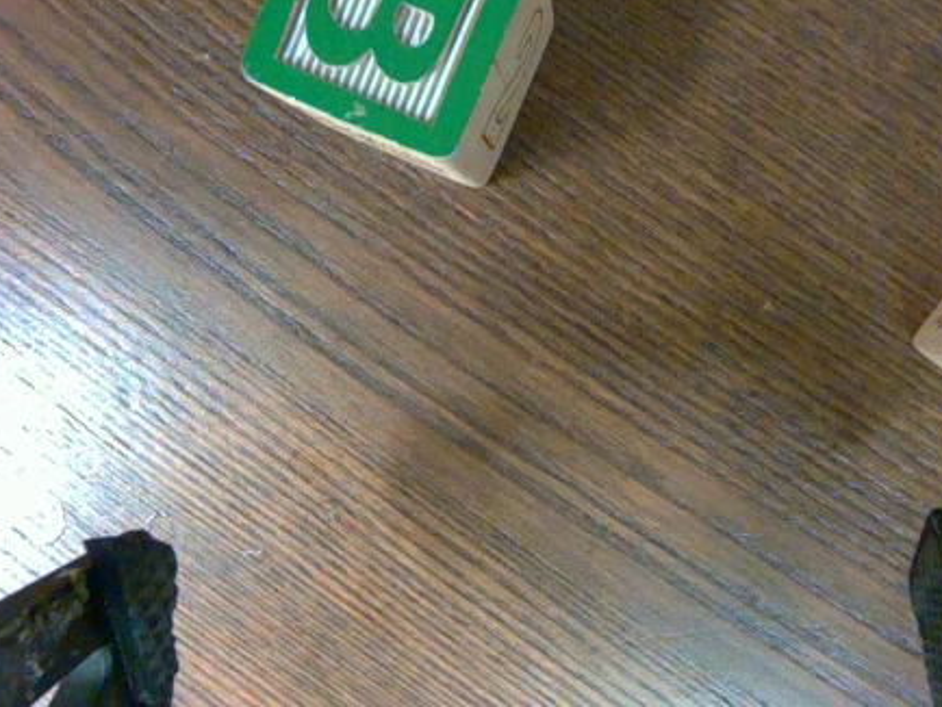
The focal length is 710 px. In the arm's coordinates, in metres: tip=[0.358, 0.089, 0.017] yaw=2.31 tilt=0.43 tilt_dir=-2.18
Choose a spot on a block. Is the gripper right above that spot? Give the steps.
Block: pixel (406, 20)
Spot straight below the gripper: (534, 506)
Offset right in the picture ≈ -0.015 m
Offset up in the picture ≈ 0.073 m
Picture right, in the arm's axes = (cos(yaw), sin(yaw)) = (cos(2.31), sin(2.31)) = (-0.674, 0.739)
Picture up, in the arm's axes = (-sin(yaw), cos(yaw)) = (-0.739, -0.674)
Move = offset right × picture right + offset up × picture up = -0.015 × (-0.674, 0.739) + 0.073 × (-0.739, -0.674) = (-0.044, -0.060) m
New position = tip + move = (0.358, 0.089) + (-0.044, -0.060) = (0.314, 0.029) m
Distance to move = √((-0.044)² + (-0.060)²) = 0.074 m
Lined up (within 0.02 m)? 0.074 ≥ 0.02, so no
